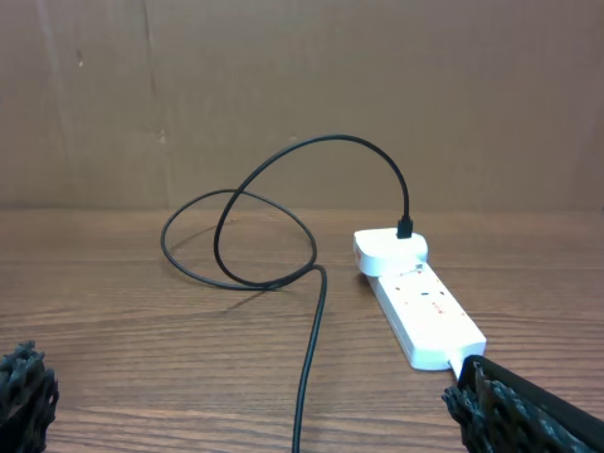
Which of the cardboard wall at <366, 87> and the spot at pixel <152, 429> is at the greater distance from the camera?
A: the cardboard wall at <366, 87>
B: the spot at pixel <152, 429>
A
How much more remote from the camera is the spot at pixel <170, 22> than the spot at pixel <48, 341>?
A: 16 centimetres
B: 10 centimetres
A
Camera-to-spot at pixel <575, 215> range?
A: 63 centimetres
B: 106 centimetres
A
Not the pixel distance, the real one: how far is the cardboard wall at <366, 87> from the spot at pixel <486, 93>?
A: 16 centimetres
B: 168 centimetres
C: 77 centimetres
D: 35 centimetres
A
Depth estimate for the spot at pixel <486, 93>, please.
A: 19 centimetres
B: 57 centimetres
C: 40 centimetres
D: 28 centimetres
B
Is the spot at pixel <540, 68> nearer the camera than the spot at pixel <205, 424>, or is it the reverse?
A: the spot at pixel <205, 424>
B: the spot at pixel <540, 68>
A
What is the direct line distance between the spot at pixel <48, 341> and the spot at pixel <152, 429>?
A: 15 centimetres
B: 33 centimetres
A
